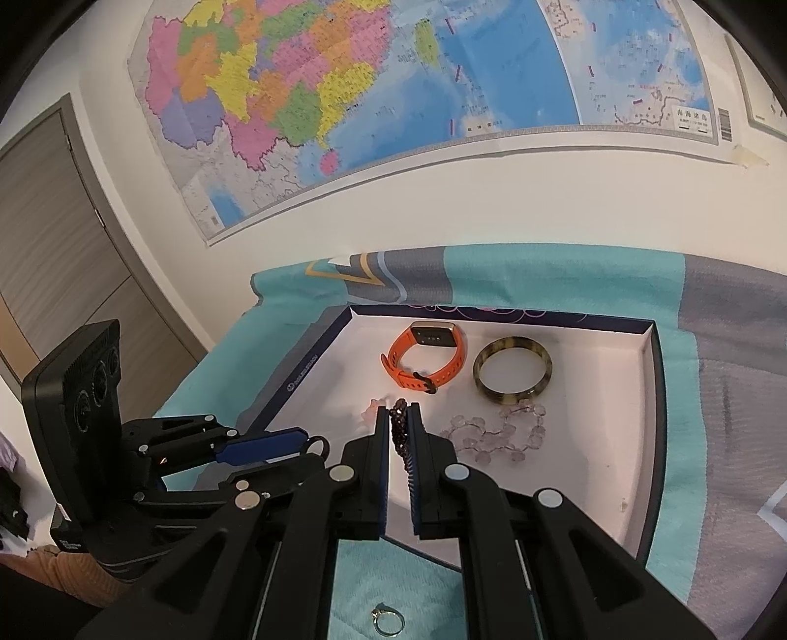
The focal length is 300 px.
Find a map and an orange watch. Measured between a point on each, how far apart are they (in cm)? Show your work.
Map: at (263, 101), depth ≈ 27.2 cm
Orange watch: at (433, 334), depth ≈ 26.1 cm
Gap across the image ≈ 36.7 cm
Depth gap = 27.2 - 26.1 = 1.1 cm
Straight-line distance = √(gap across the image² + depth gap²) = √(36.7² + 1.1²) = 36.7 cm
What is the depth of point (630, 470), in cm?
12.8
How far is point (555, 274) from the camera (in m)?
0.253
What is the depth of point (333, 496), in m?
0.069
